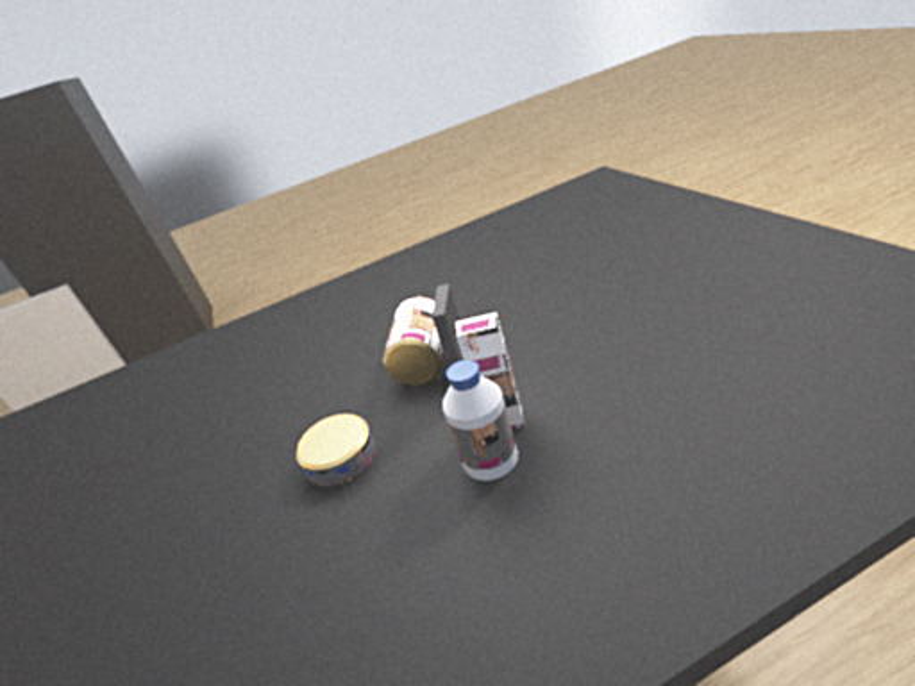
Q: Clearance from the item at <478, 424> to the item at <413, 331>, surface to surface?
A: Approximately 13 centimetres
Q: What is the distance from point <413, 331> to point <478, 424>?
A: Approximately 21 centimetres
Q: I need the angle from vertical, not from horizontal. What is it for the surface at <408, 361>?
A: Approximately 0°
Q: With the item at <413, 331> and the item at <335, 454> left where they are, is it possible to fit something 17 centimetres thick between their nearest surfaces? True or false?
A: False
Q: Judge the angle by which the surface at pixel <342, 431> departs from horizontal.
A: Approximately 0°
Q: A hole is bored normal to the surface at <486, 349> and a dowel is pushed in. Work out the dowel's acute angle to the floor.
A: Approximately 0°
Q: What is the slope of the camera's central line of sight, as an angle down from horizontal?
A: Approximately 33°
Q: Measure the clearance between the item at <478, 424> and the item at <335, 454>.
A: Approximately 11 centimetres
